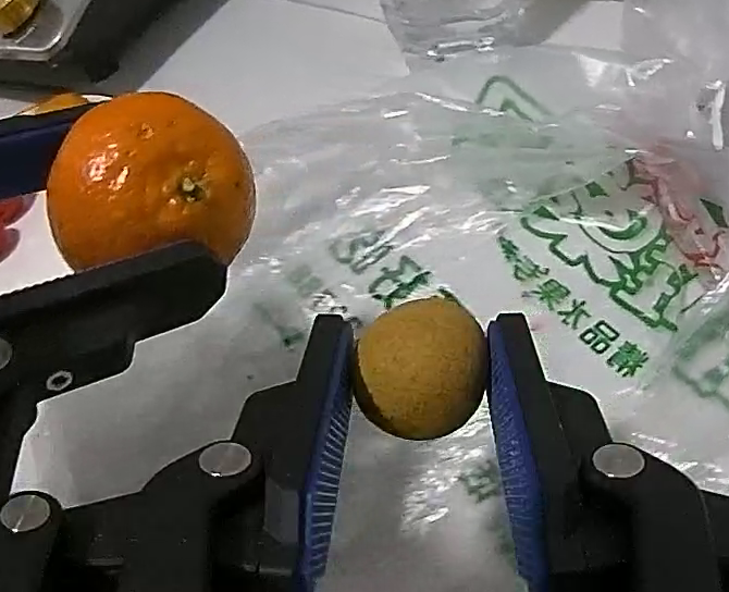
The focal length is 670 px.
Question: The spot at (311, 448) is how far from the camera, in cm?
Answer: 9.0 cm

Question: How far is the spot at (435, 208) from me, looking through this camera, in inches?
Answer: 10.5 in

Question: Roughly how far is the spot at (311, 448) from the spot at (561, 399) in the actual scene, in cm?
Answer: 3.8 cm

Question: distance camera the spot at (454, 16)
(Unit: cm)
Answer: 29.1 cm

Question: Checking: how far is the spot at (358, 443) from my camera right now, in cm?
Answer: 22.0 cm

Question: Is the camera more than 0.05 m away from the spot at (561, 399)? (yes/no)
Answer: yes

